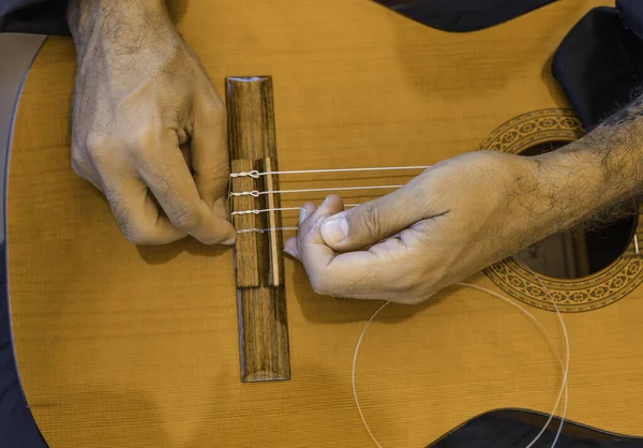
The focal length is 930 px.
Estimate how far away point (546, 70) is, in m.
0.510
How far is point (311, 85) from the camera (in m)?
0.489
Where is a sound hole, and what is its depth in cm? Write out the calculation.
Location: (578, 241)
Opposite edges: (521, 153), (607, 266)
Apparent span = sqrt((607 - 521)^2 + (266 - 153)^2) = 142 px
True span ≈ 8.6 cm
Depth = focal length * true span / apparent span = 930 * 8.6 / 142 = 56.3 cm
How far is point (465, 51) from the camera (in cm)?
50.5
